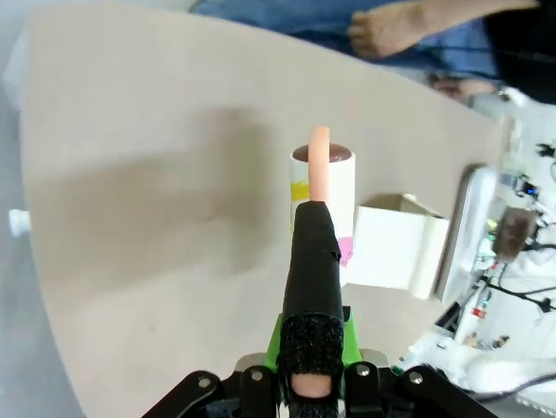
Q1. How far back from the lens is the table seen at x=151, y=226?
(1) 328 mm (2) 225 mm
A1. (2) 225 mm

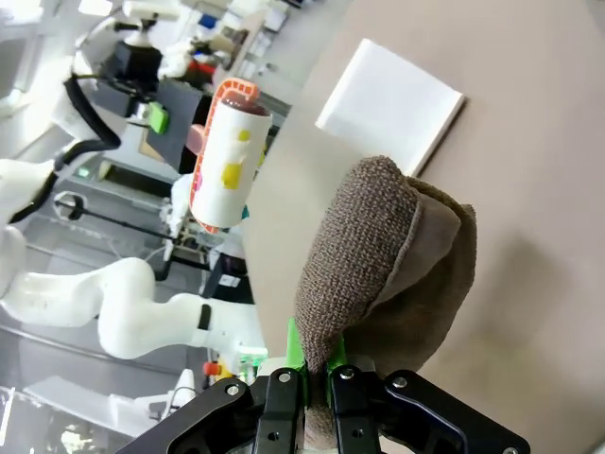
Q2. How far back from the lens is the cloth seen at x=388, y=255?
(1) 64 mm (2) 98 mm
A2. (2) 98 mm

